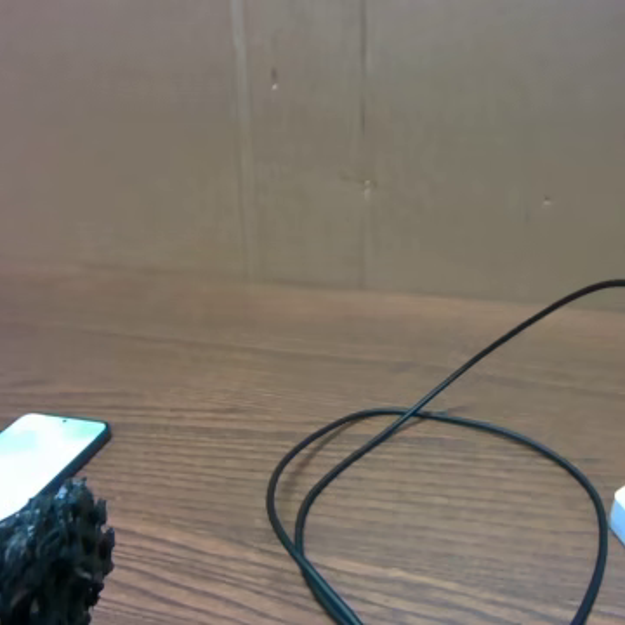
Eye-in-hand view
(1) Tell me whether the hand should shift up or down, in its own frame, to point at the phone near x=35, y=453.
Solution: down
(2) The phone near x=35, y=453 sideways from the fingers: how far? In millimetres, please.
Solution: 241 millimetres left
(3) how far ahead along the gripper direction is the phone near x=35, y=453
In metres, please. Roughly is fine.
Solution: 0.23 metres
